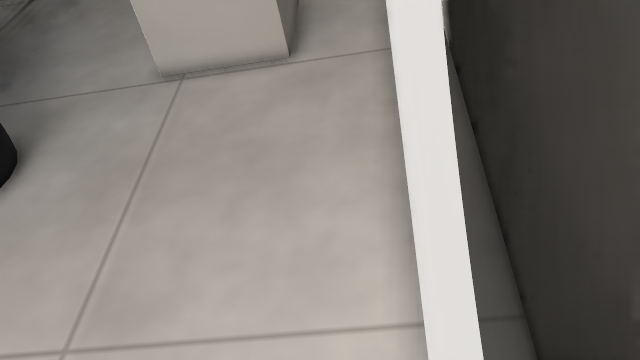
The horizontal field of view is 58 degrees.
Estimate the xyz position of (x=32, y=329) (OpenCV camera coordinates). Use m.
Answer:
(-0.341, 0.177, 0.682)

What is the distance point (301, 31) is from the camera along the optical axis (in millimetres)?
1169

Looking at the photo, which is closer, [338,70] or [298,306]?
[298,306]

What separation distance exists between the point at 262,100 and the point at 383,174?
307 millimetres

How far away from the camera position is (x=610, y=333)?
1.046ft

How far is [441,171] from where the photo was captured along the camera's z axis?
2.9 cm

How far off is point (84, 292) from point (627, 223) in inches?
24.87

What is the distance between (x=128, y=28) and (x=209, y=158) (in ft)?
2.083

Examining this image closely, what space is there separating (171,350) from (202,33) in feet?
2.090

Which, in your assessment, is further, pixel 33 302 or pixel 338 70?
pixel 338 70

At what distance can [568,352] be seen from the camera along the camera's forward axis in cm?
41.7

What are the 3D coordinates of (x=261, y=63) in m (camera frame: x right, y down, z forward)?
(-0.111, -0.222, 1.094)

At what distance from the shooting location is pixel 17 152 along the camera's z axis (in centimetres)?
100.7

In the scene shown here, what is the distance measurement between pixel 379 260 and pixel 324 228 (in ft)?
0.298

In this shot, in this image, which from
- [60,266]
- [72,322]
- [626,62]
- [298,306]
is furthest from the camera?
[60,266]

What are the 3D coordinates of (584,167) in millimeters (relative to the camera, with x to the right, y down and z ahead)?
(152, -7, 331)

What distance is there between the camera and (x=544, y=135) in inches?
16.29

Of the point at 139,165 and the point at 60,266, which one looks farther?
the point at 139,165

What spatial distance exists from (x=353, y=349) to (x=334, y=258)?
12.7 cm

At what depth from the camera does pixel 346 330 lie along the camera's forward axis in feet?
1.969

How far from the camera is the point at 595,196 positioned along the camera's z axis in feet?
1.040

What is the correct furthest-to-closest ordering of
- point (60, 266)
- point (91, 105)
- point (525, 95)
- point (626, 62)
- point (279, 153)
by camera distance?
point (91, 105)
point (279, 153)
point (60, 266)
point (525, 95)
point (626, 62)

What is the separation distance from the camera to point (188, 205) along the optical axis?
0.807m
